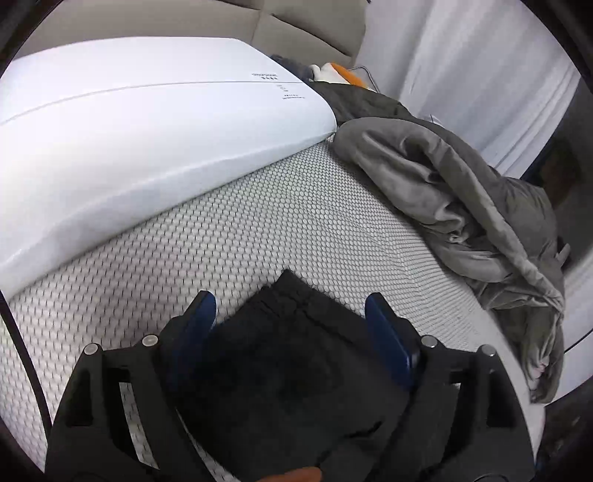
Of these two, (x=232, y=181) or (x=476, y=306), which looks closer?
(x=232, y=181)

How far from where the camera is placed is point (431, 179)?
37.7cm

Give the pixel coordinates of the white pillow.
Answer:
[141, 122]

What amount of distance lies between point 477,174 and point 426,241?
0.628 feet

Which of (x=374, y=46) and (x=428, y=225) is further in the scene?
(x=374, y=46)

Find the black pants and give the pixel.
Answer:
[296, 371]

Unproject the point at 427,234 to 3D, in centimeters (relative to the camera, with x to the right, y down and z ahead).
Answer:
(29.6, -0.5, 43.4)

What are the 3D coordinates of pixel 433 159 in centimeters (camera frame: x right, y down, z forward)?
(26.5, -14.2, 35.0)

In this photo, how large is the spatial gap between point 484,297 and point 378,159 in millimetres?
464

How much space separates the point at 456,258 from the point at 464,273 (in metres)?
0.056

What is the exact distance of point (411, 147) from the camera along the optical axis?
1.216 ft

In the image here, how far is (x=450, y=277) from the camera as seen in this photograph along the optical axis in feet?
1.440

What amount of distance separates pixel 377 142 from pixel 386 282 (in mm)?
263

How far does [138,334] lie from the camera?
15.3 cm

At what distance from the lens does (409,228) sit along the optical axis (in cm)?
47.0

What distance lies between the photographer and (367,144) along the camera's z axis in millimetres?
406

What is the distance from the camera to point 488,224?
32.5 centimetres

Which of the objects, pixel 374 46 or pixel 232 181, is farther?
pixel 374 46

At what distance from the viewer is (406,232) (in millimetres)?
451
